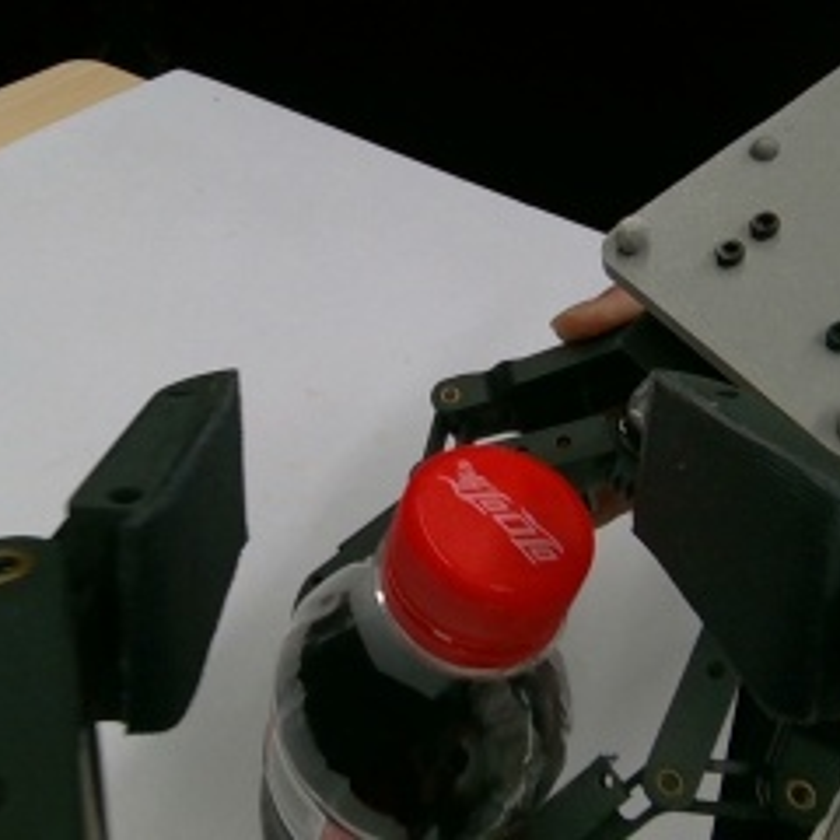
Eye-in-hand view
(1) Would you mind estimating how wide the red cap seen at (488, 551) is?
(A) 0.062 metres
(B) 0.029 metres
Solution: B
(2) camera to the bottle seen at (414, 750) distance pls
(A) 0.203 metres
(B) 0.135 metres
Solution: B
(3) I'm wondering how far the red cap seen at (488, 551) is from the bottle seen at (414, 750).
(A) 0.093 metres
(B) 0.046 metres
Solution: B
